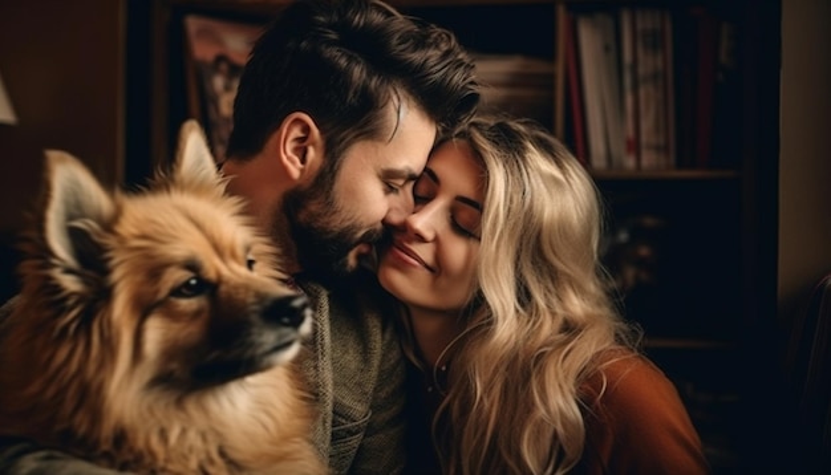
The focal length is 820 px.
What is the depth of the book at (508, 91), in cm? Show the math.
Edge pixels: (476, 78), (554, 78)
Actual span ≈ 25.3 cm
Span in the image = 554 - 476 = 78 px
Depth = focal length · actual span / span in the image = 820 · 25.3 / 78 = 266.0 cm
